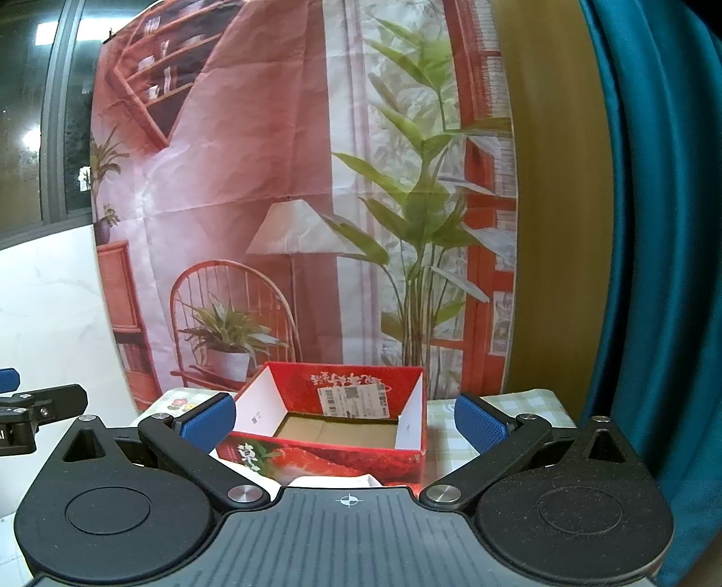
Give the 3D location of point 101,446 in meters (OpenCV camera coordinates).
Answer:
(-0.060, 0.032, 0.063)

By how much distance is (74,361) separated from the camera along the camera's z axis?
960 mm

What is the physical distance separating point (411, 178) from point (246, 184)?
37.5 cm

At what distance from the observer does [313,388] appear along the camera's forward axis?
2.094ft

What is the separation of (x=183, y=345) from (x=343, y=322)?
0.503 m

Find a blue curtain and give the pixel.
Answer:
[654, 226]

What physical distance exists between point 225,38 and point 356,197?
0.565m

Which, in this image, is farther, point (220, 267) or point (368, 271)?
point (220, 267)

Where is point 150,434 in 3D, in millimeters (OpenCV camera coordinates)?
(-51, 31, 74)

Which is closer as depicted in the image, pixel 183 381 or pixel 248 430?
pixel 248 430

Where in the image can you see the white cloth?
(334,481)

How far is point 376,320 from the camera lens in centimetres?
75.5

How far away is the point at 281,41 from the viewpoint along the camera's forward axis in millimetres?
586

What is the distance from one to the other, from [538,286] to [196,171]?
2.822 feet

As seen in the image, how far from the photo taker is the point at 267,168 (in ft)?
2.292

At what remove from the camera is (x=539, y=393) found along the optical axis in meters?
0.666

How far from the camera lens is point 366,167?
0.651 meters

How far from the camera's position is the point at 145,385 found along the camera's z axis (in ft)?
3.349

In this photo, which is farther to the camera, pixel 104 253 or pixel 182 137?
pixel 104 253
